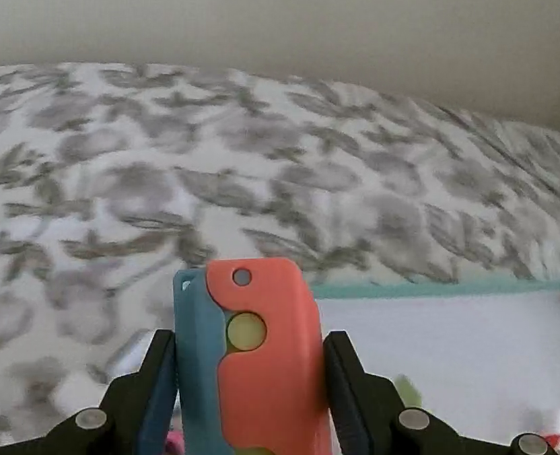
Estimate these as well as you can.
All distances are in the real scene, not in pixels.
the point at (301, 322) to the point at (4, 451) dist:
79 mm
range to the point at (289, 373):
102 mm
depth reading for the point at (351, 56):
461 mm
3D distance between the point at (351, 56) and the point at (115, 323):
391 mm
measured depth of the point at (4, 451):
61 mm
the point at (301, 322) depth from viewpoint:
107 mm
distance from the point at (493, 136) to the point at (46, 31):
563 mm
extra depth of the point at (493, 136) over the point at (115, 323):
187 mm
